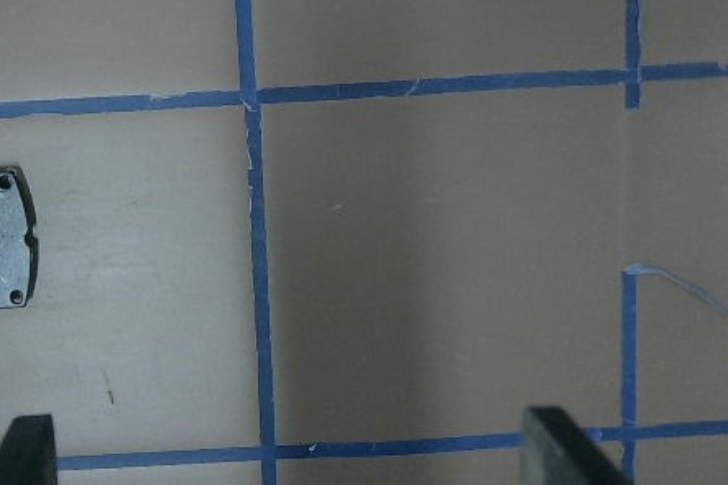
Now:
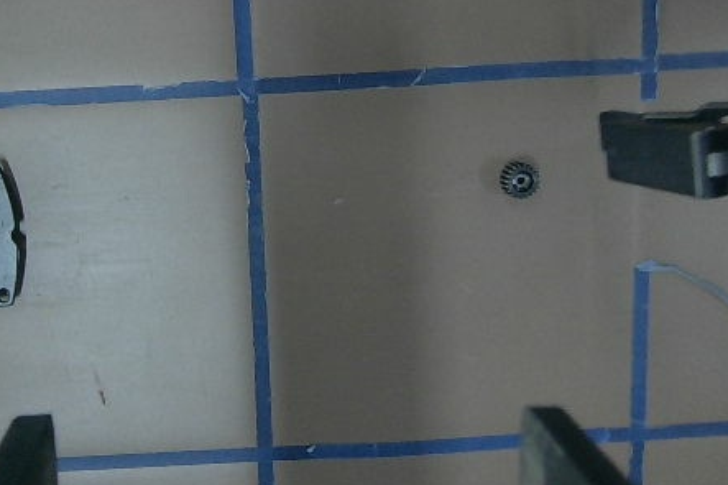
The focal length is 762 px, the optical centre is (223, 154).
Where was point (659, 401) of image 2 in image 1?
[648, 401]
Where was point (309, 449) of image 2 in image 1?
[311, 448]
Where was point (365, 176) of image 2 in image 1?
[363, 182]
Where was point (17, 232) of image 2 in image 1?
[30, 236]
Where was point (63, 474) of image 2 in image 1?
[72, 473]
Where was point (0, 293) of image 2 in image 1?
[14, 295]
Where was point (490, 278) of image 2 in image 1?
[484, 281]
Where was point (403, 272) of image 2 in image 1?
[400, 274]
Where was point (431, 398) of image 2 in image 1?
[428, 398]
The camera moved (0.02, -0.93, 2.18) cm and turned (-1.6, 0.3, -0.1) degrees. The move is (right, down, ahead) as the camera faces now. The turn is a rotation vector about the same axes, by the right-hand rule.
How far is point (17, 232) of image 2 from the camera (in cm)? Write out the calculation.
Same point in image 1: (30, 236)
Lens distortion: small
With the camera's turn undone = (30, 236) rotated by (1.6, -0.3, 0.1) degrees = (26, 214)
Disparity in y = 214 - 232 = -18 px
Pixels from centre = 214 - 154 = 60 px
Depth = (focal length * move down - pixels from centre * move ahead) / disparity = (762 * (-0.93) - 60 * 2.18) / (-18) = (-708.66 - 130.8) / (-18) = -839.46 / (-18) = 46.6 cm
